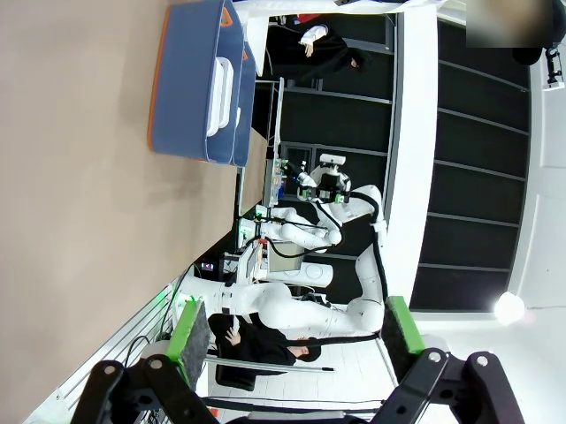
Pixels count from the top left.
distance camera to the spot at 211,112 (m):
0.49
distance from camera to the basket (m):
0.43
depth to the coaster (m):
coaster not found
